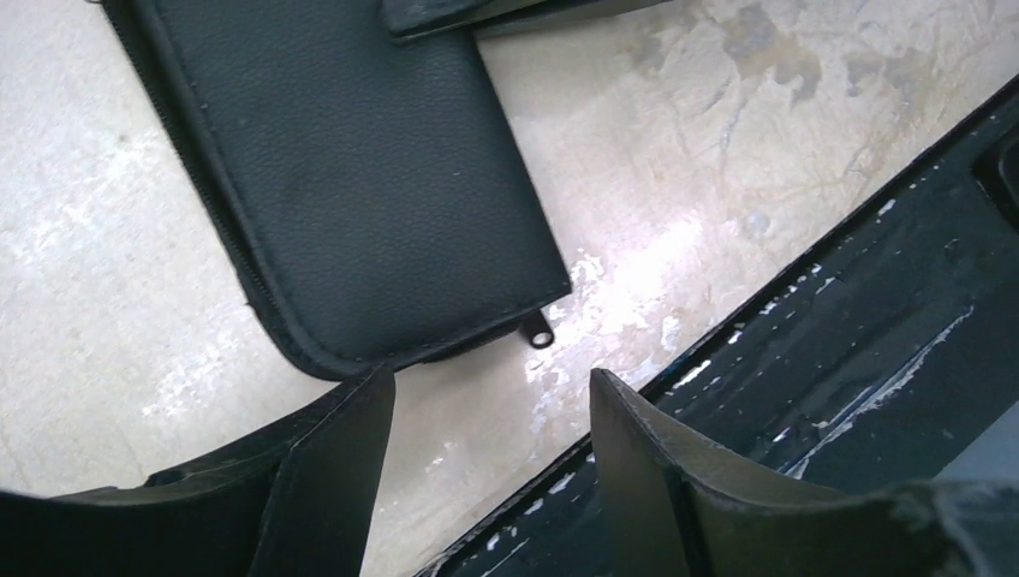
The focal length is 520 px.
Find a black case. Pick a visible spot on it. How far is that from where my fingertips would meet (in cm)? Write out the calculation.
Where the fingertips would meet: pixel (489, 378), depth: about 14.8 cm
Black case: pixel (338, 129), depth: about 15.5 cm
Ahead = object depth - fingertip depth = 15.5 - 14.8 = 0.7 cm
Right of the fingertips: about -4.6 cm
Down from the fingertips: about -7.4 cm
Straight-line distance = sqrt(ahead^2 + right^2 + down^2) = sqrt(0.7^2 + (-4.6)^2 + (-7.4)^2) = 8.7 cm
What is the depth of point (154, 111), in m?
0.17
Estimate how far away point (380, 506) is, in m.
0.19
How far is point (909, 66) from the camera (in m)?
0.22
